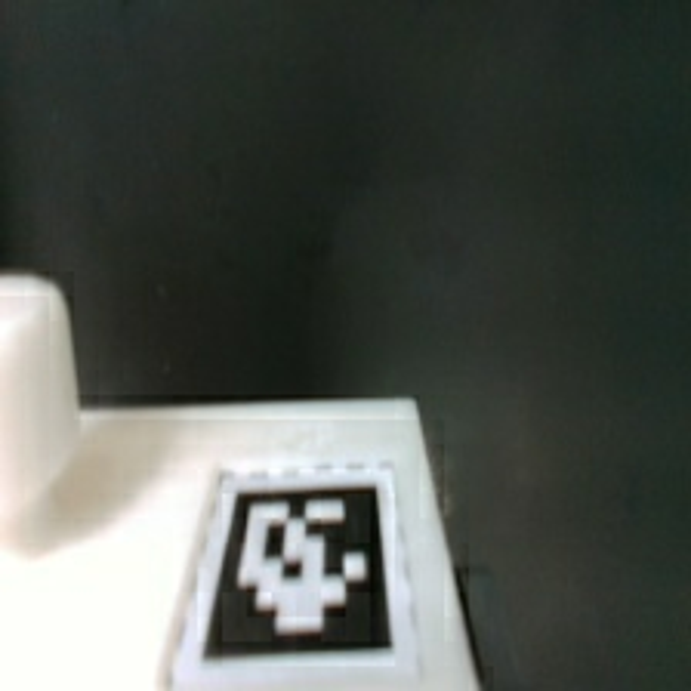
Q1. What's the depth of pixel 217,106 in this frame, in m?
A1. 0.116

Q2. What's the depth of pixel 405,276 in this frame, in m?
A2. 0.127

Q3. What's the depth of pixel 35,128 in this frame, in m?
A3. 0.116

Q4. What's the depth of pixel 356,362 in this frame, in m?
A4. 0.132

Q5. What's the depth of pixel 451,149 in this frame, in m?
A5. 0.120

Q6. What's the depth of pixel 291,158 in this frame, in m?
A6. 0.120

